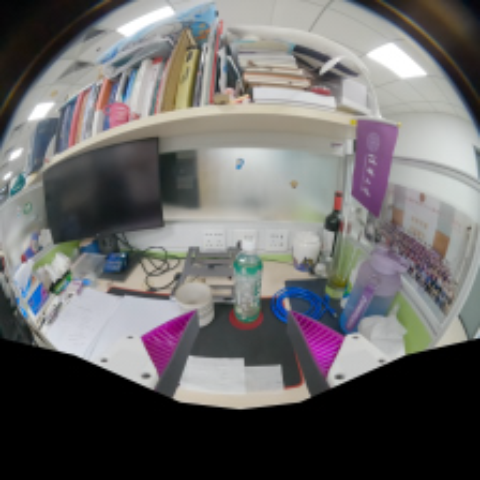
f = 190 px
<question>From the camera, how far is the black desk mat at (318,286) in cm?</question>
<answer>around 55.3cm</answer>
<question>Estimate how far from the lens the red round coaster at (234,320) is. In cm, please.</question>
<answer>around 43.5cm</answer>
